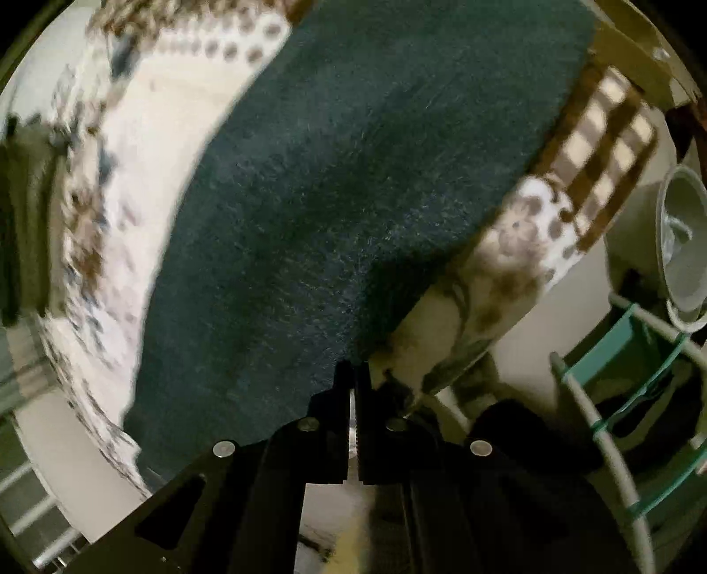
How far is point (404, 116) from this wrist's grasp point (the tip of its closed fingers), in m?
0.13

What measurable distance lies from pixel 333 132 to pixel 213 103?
0.09m

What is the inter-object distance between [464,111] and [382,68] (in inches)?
1.85

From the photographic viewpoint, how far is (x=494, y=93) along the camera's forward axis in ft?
0.31

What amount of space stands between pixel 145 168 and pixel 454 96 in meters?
0.21

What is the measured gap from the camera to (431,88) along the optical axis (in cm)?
10.0

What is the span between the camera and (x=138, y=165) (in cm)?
14.1

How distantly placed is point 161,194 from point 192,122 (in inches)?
2.19

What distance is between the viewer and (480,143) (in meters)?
0.10

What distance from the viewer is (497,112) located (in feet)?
0.32

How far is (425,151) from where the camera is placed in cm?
11.2

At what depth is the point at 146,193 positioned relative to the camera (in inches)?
5.81

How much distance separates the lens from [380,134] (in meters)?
0.11

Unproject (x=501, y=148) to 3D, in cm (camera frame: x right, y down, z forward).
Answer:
(7.2, -7.4, 10.3)

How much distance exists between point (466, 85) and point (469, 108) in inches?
0.55

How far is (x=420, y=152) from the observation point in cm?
11.3

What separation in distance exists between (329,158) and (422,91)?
0.195 feet

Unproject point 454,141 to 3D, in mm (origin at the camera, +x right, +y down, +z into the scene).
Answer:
(48, -76, 107)

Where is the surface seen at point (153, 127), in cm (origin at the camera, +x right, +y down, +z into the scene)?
(-14.5, -12.5, 12.7)
